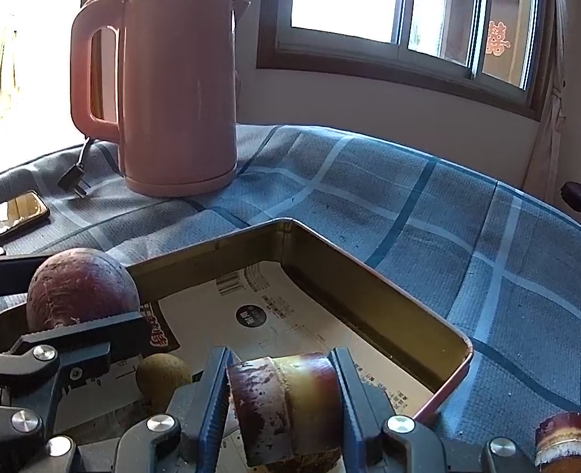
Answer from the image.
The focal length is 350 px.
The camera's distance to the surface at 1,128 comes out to 50.6 in.
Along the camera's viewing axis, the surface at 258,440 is 3.1 in out.
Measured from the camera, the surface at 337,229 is 12.4 in away.
